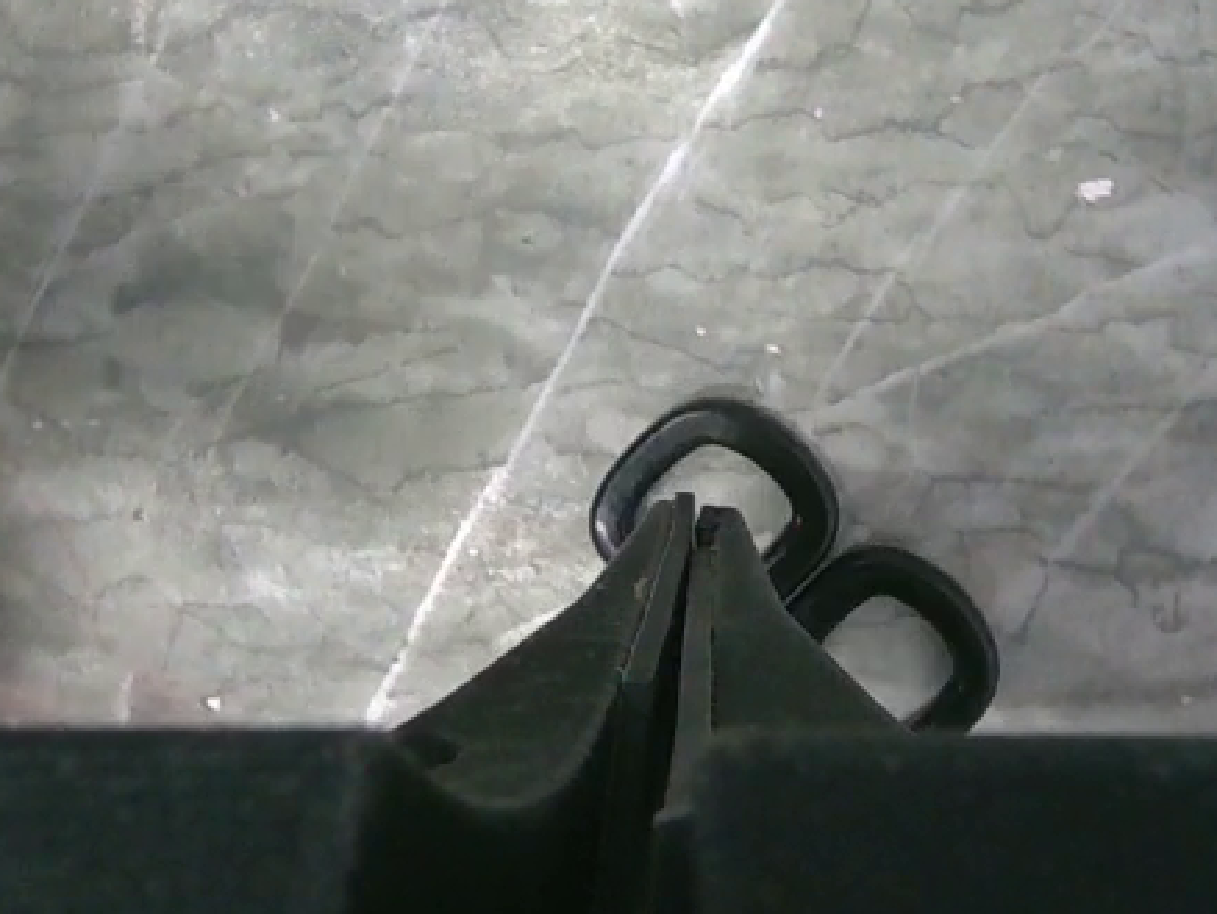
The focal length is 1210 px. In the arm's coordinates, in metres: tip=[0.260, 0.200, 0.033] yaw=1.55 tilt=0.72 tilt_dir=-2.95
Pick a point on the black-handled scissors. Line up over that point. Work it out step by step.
Black-handled scissors: pixel (821, 579)
Where the gripper would land: (734, 481)
Gap right in the image: about 0.013 m
Gap up in the image: about -0.014 m
Image right, in the arm's axes = (cos(yaw), sin(yaw)) = (cos(1.55), sin(1.55)) = (0.021, 1.000)
Image up, in the arm's axes = (-sin(yaw), cos(yaw)) = (-1.000, 0.021)
Move = gap right * image right + gap up * image up = 0.013 * (0.021, 1.000) + (-0.014) * (-1.000, 0.021) = (0.014, 0.013) m
Target = tip + move = (0.260, 0.200) + (0.014, 0.013) = (0.274, 0.213) m
Distance to move = sqrt(0.014^2 + 0.013^2) = 0.019 m
Lined up already (within 0.02 m)? 0.019 < 0.02, so yes
